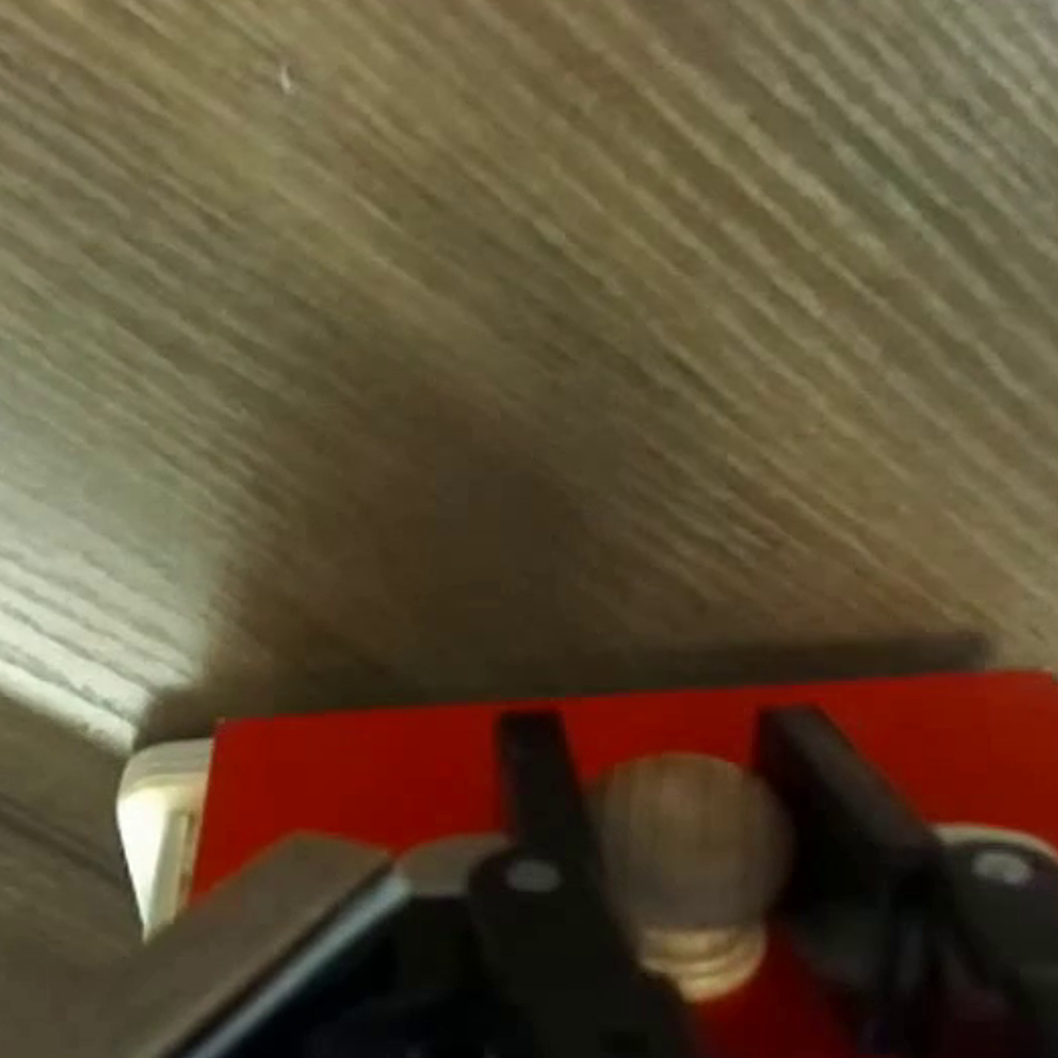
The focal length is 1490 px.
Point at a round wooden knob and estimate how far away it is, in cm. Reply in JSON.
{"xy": [692, 817], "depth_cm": 16.2}
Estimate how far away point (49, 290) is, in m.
0.182
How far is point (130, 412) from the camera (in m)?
0.192
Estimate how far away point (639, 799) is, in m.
0.164
